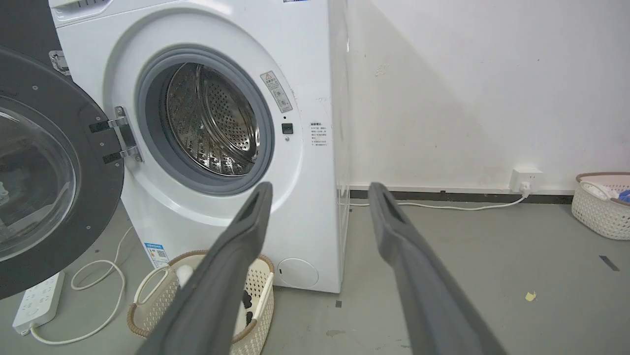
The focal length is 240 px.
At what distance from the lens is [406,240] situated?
78 millimetres

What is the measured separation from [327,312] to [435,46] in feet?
2.98

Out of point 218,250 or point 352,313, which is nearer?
point 218,250

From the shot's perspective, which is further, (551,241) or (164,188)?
(551,241)

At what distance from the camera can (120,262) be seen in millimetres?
873

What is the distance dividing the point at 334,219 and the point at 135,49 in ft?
1.84

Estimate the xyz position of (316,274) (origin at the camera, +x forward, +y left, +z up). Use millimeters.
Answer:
(635, -9, -264)

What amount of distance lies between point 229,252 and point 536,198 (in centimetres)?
129.3

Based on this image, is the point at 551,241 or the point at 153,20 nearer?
the point at 153,20

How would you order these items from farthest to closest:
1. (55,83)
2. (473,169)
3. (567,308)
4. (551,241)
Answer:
(473,169)
(551,241)
(567,308)
(55,83)

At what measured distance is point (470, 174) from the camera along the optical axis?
972 millimetres

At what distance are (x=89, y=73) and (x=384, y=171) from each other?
984 millimetres

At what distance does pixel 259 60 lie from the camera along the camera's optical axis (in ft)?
1.48

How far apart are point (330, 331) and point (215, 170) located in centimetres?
57.5

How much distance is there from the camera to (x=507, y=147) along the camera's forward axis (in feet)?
2.96

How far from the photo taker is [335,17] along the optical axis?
1.509 ft

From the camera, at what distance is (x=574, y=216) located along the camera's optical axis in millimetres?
866

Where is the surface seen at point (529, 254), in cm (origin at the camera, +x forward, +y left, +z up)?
(74.1, -69.0, -25.5)

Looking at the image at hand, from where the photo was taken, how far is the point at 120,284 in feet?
2.54

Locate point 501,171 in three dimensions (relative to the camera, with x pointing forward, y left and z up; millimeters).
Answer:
(942, -752, 10)

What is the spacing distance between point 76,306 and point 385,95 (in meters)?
1.25

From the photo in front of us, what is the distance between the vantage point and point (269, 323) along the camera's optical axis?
615 mm

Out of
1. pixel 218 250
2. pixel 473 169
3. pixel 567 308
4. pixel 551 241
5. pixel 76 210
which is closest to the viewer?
pixel 218 250
